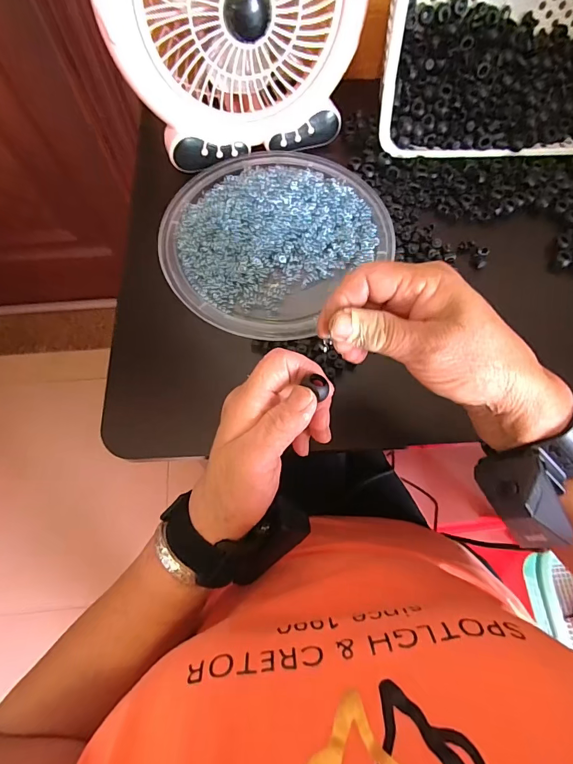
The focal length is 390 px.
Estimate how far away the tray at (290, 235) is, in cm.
40.1
